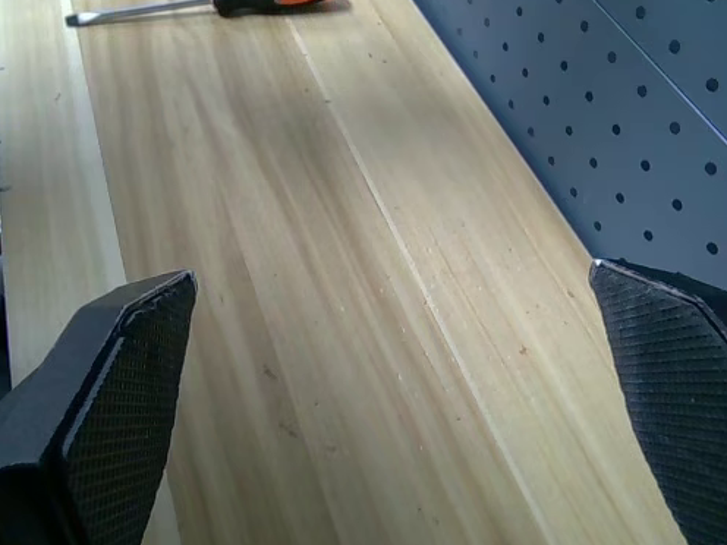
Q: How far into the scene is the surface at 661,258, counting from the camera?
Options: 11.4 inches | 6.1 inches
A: 11.4 inches
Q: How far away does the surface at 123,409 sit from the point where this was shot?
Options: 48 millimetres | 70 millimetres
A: 70 millimetres
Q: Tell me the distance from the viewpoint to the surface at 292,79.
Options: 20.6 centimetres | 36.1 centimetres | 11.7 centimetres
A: 36.1 centimetres
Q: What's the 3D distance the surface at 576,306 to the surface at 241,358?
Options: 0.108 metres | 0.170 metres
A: 0.170 metres
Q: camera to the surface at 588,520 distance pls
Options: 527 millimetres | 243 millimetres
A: 243 millimetres
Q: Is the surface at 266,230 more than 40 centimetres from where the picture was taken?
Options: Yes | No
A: No
